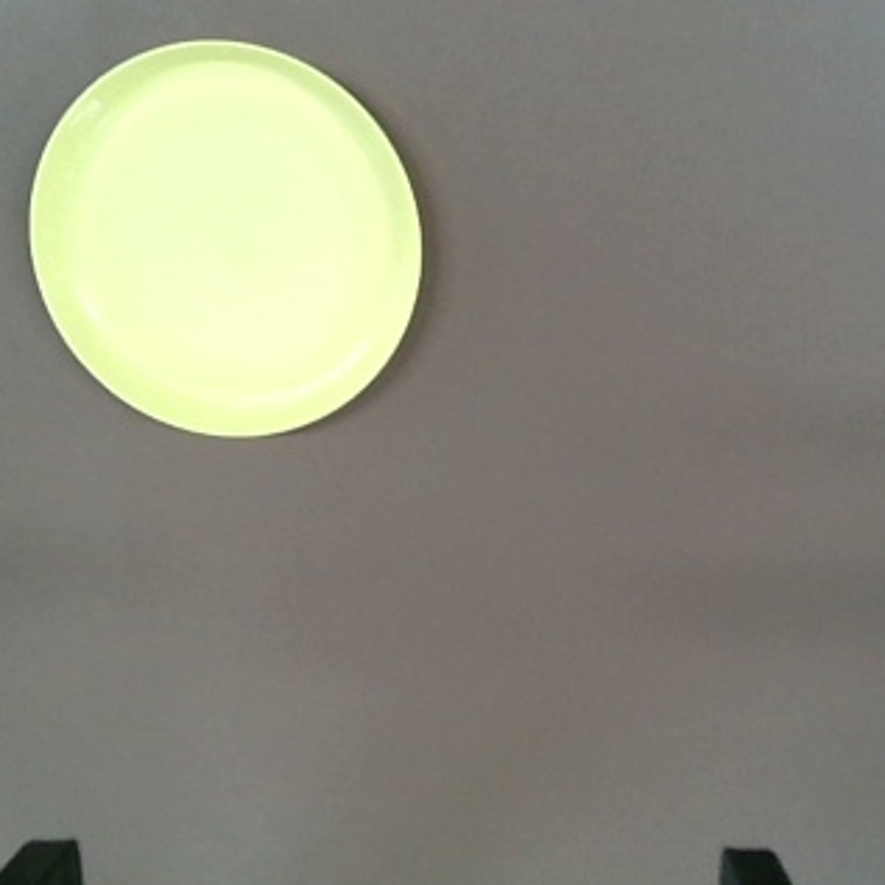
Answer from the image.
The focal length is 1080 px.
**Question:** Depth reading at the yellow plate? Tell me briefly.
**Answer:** Roughly 20.6 inches from the viewpoint.

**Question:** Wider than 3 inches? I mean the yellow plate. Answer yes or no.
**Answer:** yes

